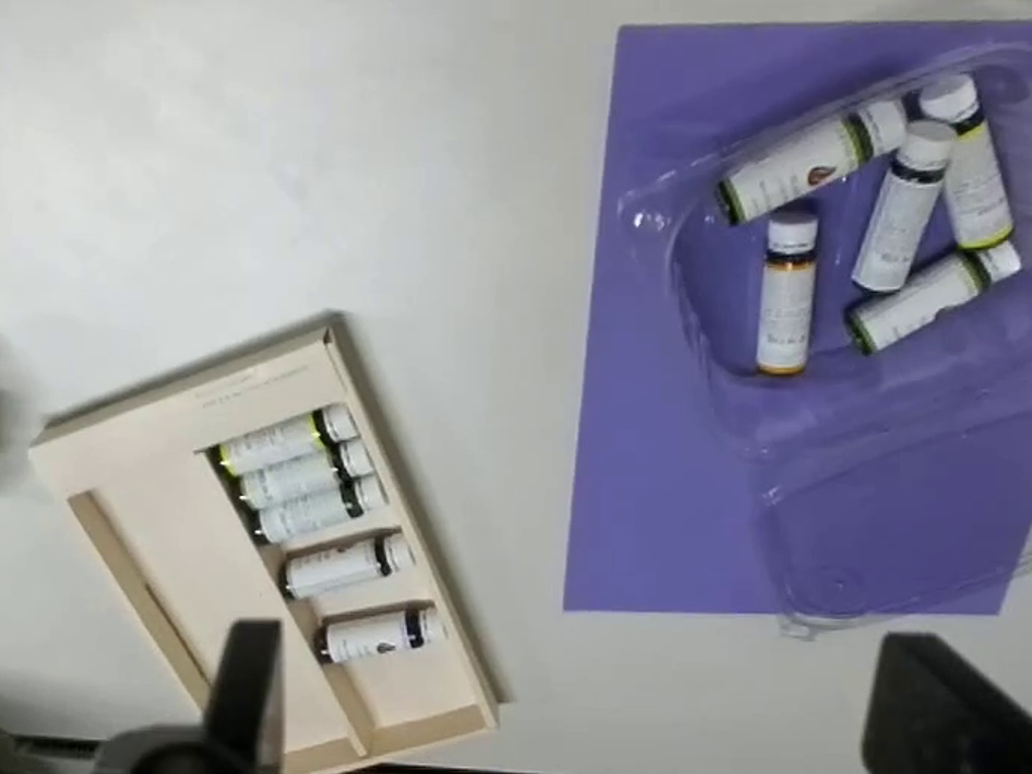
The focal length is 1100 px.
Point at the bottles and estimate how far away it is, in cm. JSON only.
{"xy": [903, 220], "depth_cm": 50.5}
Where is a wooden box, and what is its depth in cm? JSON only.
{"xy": [199, 552], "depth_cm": 66.3}
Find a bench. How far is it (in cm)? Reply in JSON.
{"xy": [371, 175], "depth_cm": 53.8}
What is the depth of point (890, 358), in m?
0.576
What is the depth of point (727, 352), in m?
0.578
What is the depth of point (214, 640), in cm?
70.1
